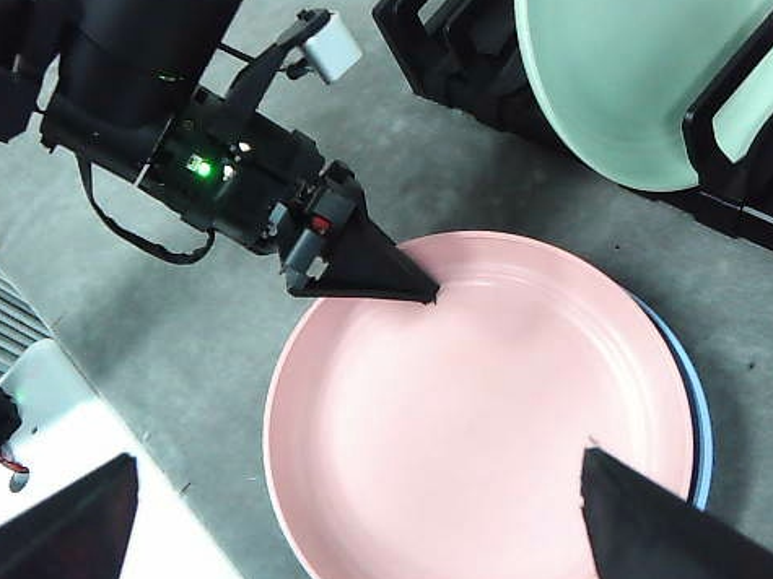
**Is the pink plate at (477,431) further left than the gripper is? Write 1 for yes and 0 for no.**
0

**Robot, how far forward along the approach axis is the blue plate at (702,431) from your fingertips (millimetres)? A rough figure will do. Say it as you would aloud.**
One hundred eighty-two millimetres

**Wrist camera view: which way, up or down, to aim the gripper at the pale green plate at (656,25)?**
Up

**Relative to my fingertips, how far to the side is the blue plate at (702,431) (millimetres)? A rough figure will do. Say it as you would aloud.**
Right by one hundred fifty-three millimetres

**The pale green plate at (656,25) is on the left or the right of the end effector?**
Right

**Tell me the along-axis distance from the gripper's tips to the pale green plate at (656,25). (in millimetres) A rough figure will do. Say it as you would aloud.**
Two hundred ninety-four millimetres

